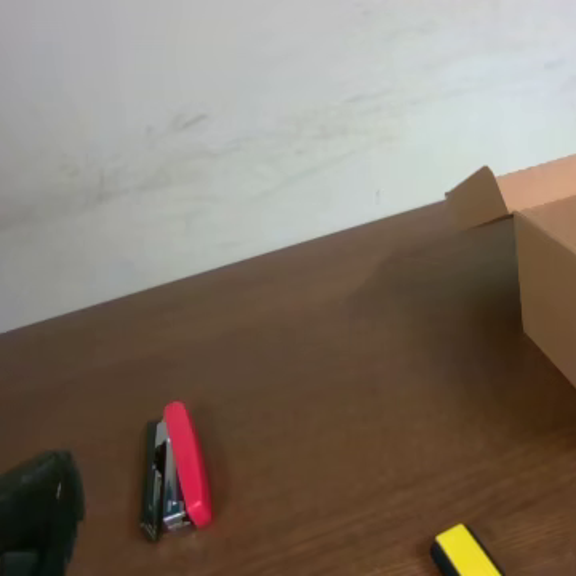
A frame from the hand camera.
left or right from the gripper to the red stapler:
Left.
approach-axis distance from the fingertips to the red stapler:
0.156m.
the red stapler offset above or below gripper aim (wrist camera):
0.178m down.
